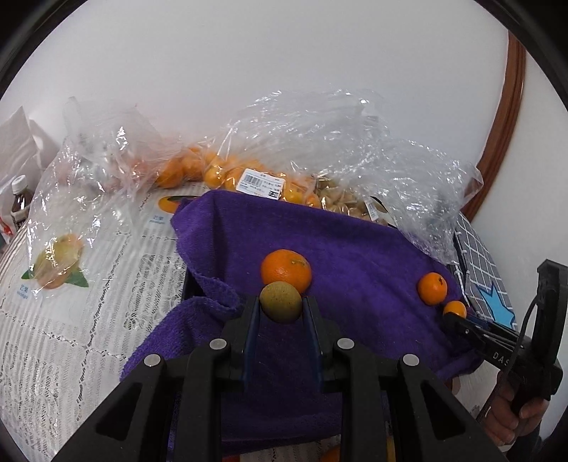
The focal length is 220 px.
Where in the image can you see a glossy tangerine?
[286,271]

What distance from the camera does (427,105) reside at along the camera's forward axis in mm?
324

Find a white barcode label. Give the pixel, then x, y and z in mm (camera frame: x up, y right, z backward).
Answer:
(261, 185), at (81, -25, -282)

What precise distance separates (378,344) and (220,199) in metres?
0.204

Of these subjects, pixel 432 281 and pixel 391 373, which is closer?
pixel 391 373

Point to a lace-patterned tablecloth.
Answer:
(89, 302)

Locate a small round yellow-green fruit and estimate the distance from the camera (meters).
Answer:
[280,301], 0.115 meters

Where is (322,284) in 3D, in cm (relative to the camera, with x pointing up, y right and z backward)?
(-3.6, 4.1, -20.6)

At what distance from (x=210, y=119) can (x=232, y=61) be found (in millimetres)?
109

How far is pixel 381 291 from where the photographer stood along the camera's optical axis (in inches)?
8.80

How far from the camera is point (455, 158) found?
42.1 centimetres

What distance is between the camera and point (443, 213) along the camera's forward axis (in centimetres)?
29.1

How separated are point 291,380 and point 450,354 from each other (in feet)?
0.639

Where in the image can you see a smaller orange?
(432, 288)

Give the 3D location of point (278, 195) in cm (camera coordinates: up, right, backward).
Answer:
(6.6, -0.2, -27.8)

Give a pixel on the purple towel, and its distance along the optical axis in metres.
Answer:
(355, 245), 0.269 metres

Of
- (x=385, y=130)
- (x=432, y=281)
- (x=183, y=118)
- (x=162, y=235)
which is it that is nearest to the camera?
(x=162, y=235)

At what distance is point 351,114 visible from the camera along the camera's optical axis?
25.4cm

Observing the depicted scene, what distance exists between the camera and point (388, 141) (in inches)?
11.49

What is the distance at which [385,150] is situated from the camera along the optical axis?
0.979ft

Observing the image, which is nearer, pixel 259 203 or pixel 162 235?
pixel 162 235

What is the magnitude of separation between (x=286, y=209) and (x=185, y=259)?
131 mm

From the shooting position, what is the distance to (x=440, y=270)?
10.20 inches
